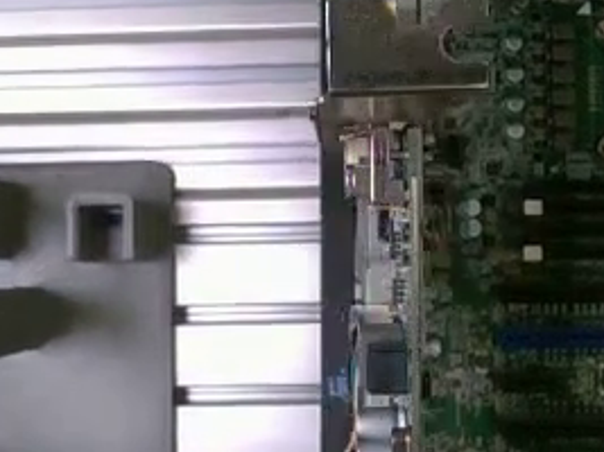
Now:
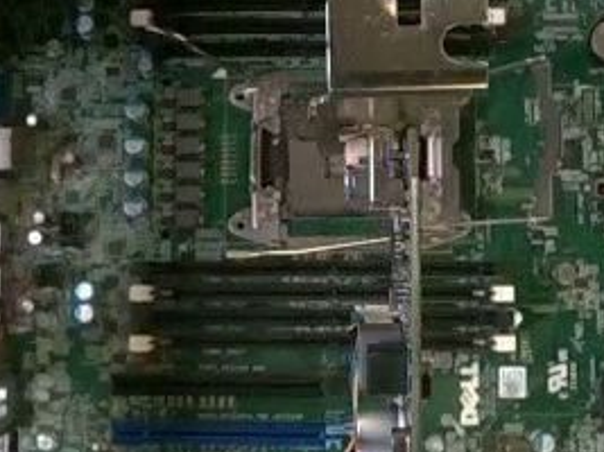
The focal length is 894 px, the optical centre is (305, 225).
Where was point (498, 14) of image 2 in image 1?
out of view
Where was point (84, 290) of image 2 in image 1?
[473, 206]
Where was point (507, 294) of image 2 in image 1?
out of view
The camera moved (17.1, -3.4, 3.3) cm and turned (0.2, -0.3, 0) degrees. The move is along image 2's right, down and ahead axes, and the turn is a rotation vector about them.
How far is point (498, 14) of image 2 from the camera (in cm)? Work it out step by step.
Same point in image 1: out of view, so can't triangulate
Depth ≈ 36.7 cm
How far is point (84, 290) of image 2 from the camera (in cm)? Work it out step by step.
Same point in image 1: (473, 206)
Lens distortion: small
Without the rotation = (473, 206) rotated by (-0.2, 0.3, 0) degrees = (478, 209)
Disparity in x = 478 − 84 = 394 px
Pixels from centre = 478 − 305 = 173 px
Depth = (focal length × move right − pixels from centre × move ahead) ÷ disparity = (894 × 17.1 − 173 × 3.3) ÷ 394 = (15287.4 − 570.9) ÷ 394 = 14716.5 ÷ 394 = 37.4 cm
